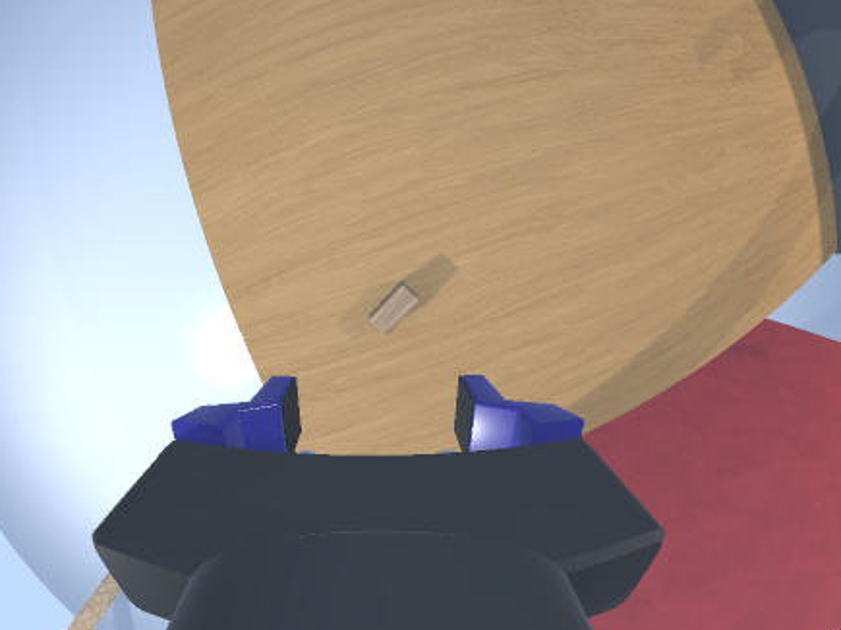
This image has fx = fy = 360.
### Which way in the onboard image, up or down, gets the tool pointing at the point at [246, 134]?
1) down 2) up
2

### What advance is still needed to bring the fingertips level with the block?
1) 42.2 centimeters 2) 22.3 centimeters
2

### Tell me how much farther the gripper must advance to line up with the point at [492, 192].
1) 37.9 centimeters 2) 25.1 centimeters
2

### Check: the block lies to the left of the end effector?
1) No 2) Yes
1

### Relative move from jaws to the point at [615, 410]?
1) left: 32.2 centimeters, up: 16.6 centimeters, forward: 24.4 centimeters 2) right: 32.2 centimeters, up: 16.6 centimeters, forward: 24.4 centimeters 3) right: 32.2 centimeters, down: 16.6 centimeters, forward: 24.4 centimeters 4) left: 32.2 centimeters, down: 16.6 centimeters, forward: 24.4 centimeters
3

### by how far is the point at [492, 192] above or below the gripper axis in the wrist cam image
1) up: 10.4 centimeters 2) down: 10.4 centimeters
1

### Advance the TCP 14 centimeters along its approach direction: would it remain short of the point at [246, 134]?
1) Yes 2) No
1

